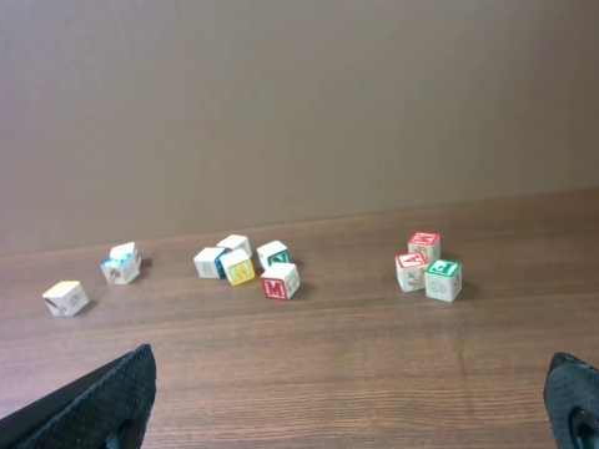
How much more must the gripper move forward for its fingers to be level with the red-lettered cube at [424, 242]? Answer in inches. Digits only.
13.8
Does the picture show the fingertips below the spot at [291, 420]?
no
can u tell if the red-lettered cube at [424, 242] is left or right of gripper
right
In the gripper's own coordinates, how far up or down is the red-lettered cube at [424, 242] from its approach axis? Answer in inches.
5.7 down
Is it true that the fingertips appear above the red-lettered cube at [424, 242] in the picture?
no
